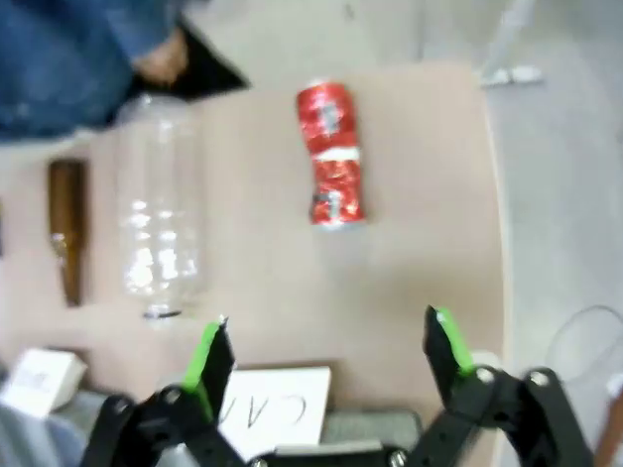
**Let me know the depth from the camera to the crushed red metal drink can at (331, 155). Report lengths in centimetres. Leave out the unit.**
30.5

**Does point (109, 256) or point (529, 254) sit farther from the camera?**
point (529, 254)

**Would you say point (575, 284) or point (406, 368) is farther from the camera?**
point (575, 284)

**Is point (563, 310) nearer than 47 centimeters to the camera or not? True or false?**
false

